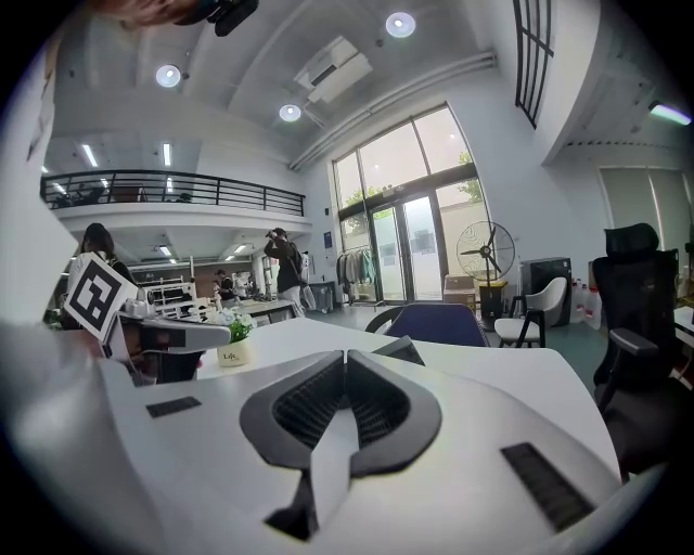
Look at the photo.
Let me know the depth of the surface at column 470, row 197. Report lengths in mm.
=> 2556 millimeters
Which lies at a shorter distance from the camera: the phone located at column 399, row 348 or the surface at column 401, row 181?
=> the phone located at column 399, row 348
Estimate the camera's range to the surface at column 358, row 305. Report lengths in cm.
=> 431.0 centimeters
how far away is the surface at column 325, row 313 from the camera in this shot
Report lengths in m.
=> 3.904 meters
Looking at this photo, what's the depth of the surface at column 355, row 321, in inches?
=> 122.2 inches
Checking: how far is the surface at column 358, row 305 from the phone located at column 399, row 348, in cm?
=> 408.4 centimeters
